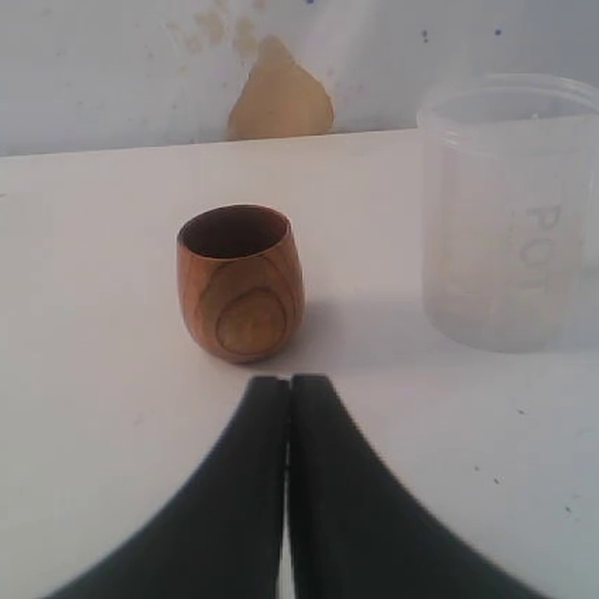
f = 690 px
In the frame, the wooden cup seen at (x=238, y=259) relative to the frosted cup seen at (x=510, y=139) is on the left.
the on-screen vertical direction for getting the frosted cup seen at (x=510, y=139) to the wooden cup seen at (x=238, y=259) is down
